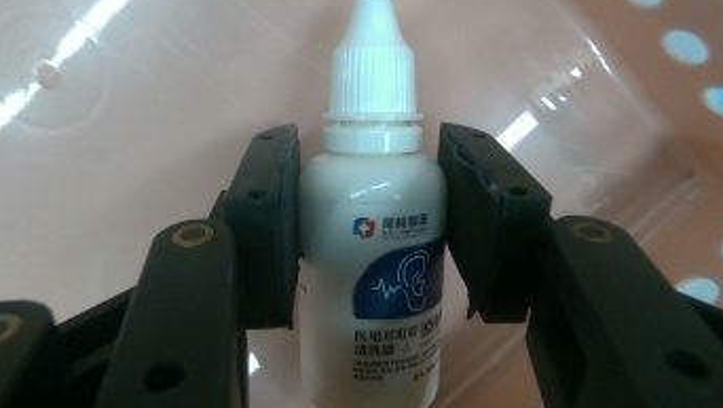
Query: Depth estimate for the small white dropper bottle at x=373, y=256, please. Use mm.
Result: I'd estimate 82mm.
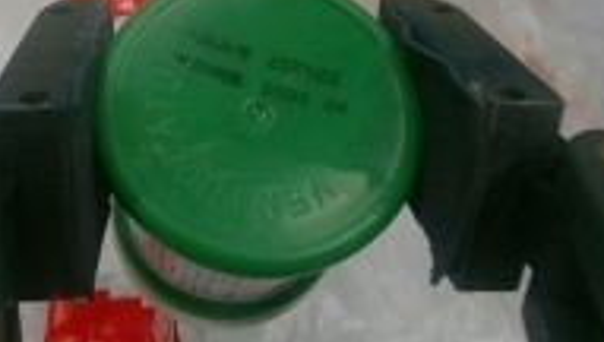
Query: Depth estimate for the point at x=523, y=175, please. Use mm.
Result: I'd estimate 72mm.
